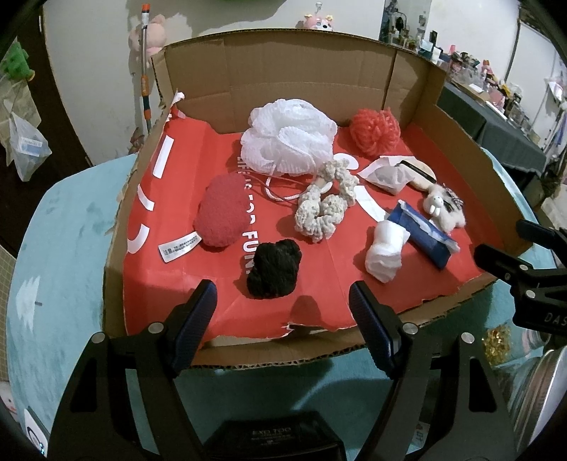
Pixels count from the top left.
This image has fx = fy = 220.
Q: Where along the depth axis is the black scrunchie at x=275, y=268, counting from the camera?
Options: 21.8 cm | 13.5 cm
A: 13.5 cm
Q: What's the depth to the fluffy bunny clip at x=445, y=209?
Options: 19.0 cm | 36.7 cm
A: 19.0 cm
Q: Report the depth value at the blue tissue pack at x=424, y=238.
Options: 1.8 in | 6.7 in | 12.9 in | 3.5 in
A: 6.7 in
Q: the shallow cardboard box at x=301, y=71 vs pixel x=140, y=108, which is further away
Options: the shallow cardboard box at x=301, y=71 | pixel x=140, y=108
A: pixel x=140, y=108
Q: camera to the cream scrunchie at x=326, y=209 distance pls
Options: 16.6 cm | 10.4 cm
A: 16.6 cm
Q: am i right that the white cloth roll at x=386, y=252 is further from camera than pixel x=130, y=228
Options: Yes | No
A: Yes
